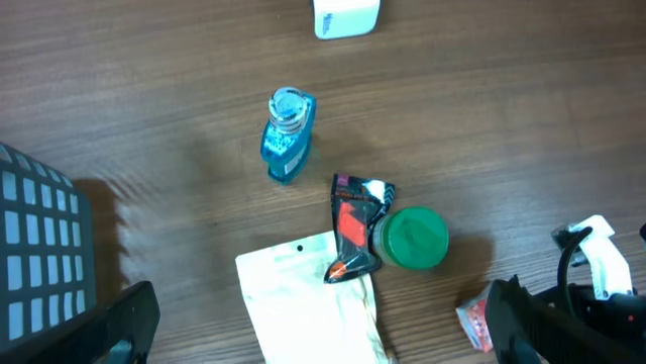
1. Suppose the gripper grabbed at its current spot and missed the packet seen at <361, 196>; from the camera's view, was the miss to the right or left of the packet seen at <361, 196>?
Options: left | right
left
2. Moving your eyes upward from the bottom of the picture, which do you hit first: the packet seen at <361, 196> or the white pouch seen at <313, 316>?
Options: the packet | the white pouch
the white pouch
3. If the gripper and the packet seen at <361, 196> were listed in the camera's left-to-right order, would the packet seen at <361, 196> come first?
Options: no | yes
no
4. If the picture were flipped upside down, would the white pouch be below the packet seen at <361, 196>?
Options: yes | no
no
